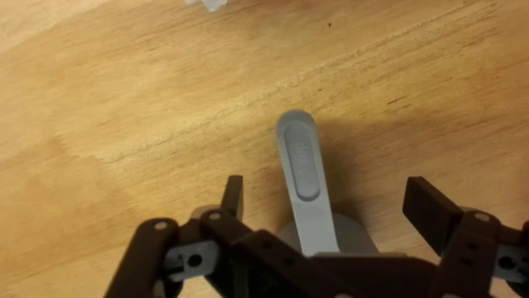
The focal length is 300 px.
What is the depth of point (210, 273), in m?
0.115
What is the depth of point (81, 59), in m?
0.184
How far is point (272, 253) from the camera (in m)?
0.087
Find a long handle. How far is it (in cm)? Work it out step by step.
Location: (296, 133)
Endpoints: (287, 186), (324, 179)
Span in the image = √((324 - 287)² + (186 - 179)²) = 38 px
Physical span ≈ 1.8 cm
Distance = focal length × physical span / span in the image = 300 × 1.8 / 38 = 14.2 cm
